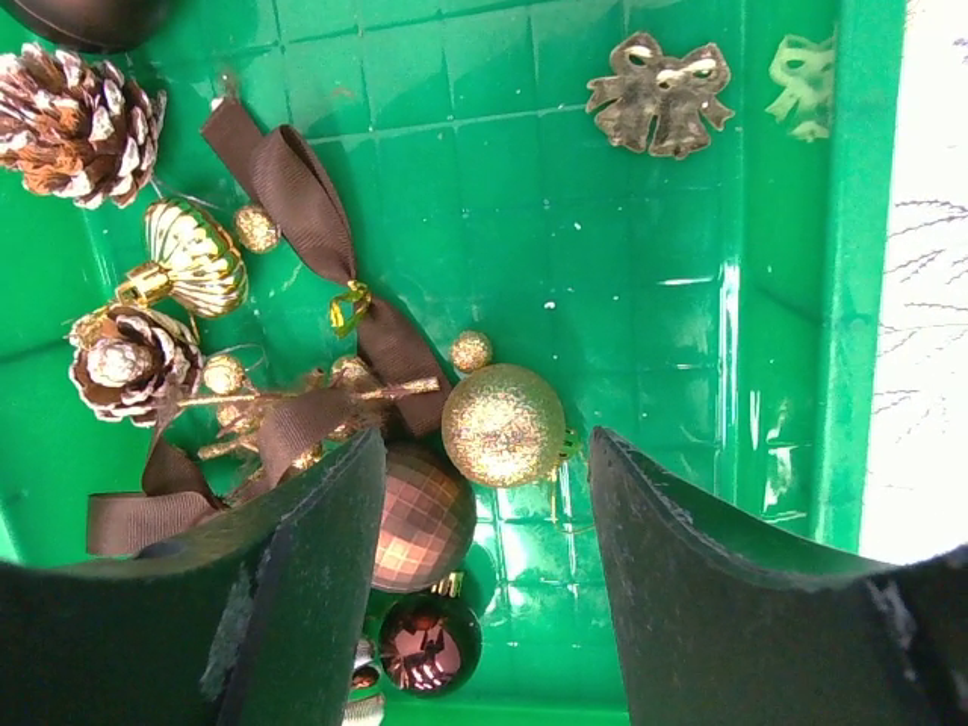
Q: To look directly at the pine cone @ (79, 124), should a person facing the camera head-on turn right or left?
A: Right.
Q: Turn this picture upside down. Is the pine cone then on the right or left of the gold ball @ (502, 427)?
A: Right.
